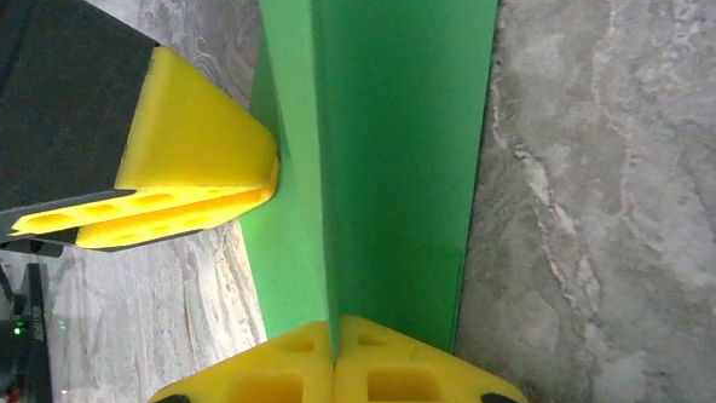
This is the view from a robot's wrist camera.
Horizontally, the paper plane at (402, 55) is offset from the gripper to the right.
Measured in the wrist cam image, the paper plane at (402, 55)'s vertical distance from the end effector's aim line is 5.0 centimetres up.
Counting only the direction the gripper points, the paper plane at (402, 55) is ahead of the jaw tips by 3.3 centimetres.
